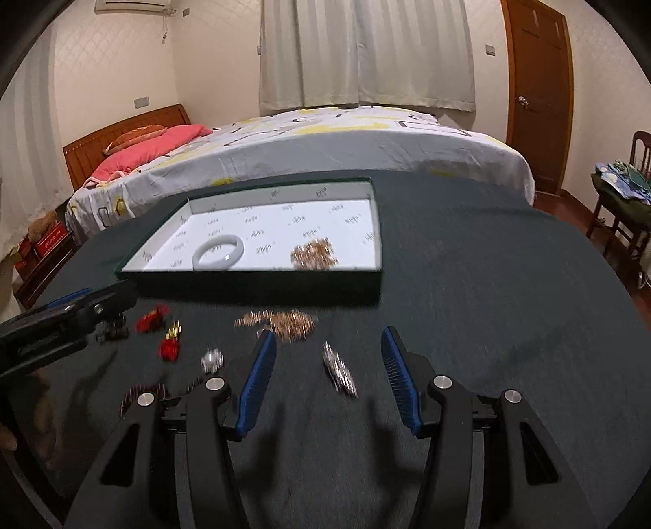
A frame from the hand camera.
the spot at <384, 408> depth estimate: 13.8 cm
real distance the spot at <341, 85> to the spot at <191, 104>: 139.8 cm
the spot at <341, 85> distance from lens: 143.1 cm
camera range to the spot at <181, 130>: 123.8 cm
the spot at <181, 130> to the spot at <384, 408> straight line: 181.8 cm
